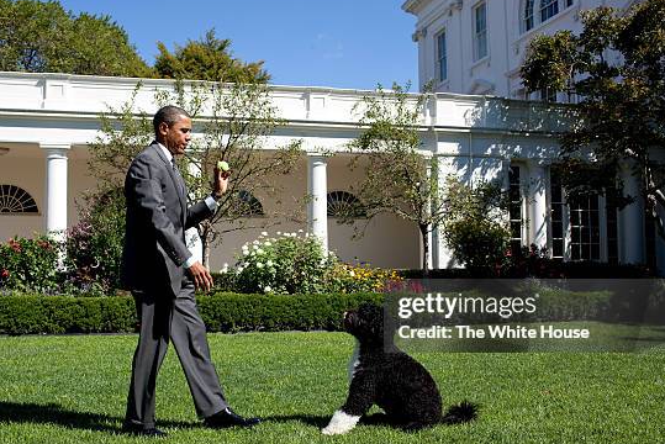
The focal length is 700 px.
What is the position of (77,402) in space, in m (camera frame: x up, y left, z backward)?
(-1.44, 2.03, -5.49)

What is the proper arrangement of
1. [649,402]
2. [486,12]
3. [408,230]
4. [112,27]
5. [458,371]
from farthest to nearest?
[112,27]
[486,12]
[408,230]
[458,371]
[649,402]

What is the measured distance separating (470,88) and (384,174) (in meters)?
14.1

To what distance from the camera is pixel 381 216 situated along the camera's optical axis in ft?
78.5

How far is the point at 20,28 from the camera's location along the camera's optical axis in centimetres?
3360

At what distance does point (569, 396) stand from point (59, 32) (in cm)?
3483

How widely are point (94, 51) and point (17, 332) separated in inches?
1053

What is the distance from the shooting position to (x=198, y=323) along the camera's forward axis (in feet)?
15.0

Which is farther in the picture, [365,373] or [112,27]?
[112,27]

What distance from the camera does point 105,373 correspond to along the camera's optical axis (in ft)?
23.3

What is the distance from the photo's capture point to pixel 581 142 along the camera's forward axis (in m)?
17.2

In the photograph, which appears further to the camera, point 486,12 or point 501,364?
point 486,12

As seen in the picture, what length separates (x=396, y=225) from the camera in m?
24.1

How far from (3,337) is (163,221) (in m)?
8.86

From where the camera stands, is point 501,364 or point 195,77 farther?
point 195,77

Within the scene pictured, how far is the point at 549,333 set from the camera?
40.4 feet

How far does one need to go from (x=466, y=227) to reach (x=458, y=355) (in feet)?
29.7

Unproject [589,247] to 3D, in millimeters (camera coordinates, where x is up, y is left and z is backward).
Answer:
(-795, -8039, -22080)

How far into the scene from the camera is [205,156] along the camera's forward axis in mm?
16192

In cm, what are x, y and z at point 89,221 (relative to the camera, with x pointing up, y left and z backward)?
(1, 535, -1526)

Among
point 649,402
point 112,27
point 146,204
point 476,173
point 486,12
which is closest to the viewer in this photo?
point 146,204

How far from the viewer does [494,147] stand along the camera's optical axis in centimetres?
2064

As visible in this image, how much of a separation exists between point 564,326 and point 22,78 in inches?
547
